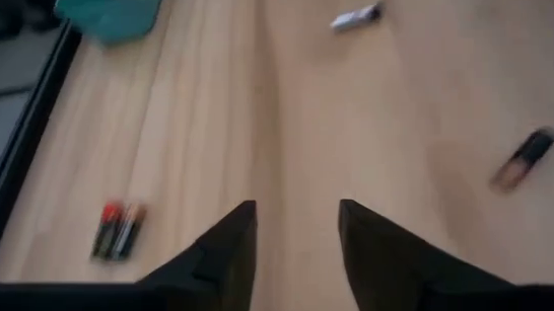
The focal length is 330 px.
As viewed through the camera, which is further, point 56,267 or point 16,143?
point 16,143

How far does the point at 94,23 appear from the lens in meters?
0.374

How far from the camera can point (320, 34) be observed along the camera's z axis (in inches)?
13.27

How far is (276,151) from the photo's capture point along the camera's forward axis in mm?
280

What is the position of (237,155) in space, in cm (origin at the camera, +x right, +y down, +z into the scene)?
(-3.4, 0.0, 28.6)

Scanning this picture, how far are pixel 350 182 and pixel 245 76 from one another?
6.16 inches

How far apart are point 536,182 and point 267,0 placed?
0.317m

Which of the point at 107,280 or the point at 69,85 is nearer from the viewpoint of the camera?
the point at 107,280

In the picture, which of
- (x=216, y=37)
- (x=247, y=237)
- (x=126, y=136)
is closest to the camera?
(x=247, y=237)

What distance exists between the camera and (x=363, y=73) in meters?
0.301

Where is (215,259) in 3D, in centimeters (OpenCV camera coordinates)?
(-1.2, 2.1, 6.5)

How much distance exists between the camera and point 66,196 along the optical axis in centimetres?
30.7

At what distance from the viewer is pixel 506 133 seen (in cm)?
24.4

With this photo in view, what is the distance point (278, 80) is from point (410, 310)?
276 mm

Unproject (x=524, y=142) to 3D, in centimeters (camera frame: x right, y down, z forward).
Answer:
(17.5, -0.9, 23.8)

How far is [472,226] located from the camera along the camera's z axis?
8.58 inches

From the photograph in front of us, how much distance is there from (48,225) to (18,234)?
3.2 centimetres

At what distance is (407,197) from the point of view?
237 millimetres

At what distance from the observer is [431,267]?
0.206 ft

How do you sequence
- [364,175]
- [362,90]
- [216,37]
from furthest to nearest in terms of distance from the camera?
[216,37] > [362,90] > [364,175]

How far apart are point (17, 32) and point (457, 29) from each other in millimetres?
2822

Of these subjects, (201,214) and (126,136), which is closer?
(201,214)

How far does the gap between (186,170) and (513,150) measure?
255 millimetres
